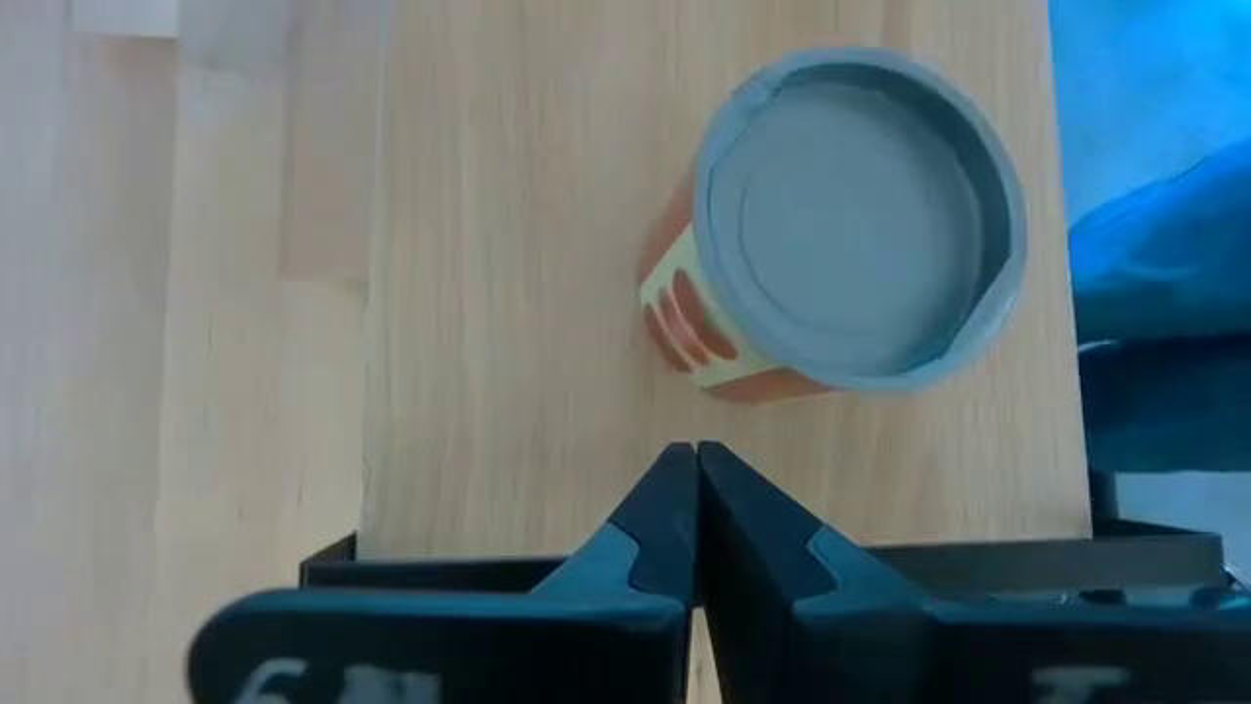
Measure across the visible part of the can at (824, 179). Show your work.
Real span ~ 6.2 cm
Endpoints: (815, 52), (841, 387)
Span in pixels = sqrt((841 - 815)**2 + (387 - 52)**2) = 336 px
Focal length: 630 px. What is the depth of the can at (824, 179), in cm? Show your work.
Depth = focal length * real span / span in pixels = 630 * 6.2 / 336 = 11.6 cm
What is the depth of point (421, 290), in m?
0.15
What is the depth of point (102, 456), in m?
0.27
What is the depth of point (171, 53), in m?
0.29
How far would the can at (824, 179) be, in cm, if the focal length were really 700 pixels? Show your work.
Depth = focal length * real span / span in pixels = 700 * 6.2 / 336 = 12.9 cm
